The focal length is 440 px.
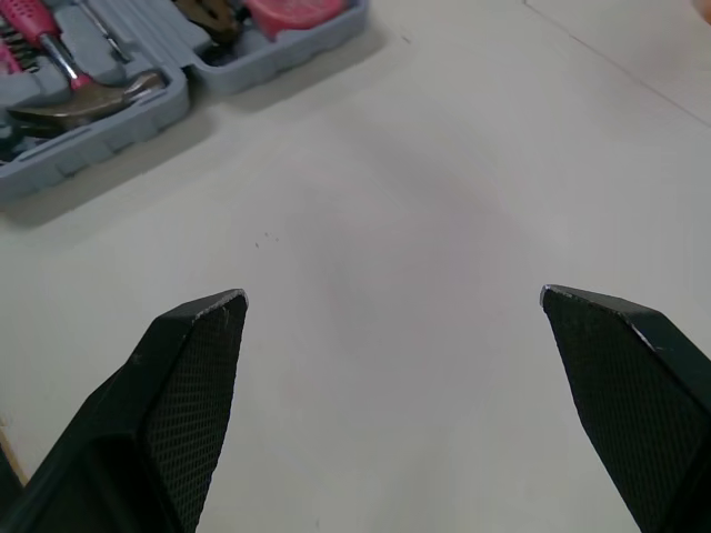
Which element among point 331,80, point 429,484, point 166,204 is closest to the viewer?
point 429,484

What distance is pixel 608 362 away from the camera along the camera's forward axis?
0.076m

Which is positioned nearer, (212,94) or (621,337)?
(621,337)

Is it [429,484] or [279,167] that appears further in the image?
[279,167]

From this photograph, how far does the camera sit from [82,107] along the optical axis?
222mm

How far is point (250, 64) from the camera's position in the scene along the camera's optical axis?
0.245 metres

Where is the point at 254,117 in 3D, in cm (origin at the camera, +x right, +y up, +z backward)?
(-5.7, 8.4, -24.5)

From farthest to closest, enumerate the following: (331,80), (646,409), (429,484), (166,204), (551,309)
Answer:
(331,80)
(166,204)
(429,484)
(551,309)
(646,409)

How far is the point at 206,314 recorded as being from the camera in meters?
0.078

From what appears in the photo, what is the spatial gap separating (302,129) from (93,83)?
11.4cm

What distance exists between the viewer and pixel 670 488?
0.061m

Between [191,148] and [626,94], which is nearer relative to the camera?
[191,148]

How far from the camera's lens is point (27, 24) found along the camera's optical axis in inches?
9.83

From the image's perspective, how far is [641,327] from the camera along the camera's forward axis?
0.229ft

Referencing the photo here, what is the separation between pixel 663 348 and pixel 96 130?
0.246 meters

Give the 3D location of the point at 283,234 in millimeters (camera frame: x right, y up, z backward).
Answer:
(-35, 15, -215)

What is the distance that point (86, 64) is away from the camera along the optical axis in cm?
23.9

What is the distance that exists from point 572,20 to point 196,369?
1.165 feet

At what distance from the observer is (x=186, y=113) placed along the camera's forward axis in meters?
0.239

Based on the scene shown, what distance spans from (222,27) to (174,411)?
25.8 centimetres

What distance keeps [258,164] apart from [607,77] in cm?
23.4

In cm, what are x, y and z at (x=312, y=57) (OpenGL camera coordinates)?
(-2.6, 12.7, -26.5)

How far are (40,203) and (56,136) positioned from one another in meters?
0.038
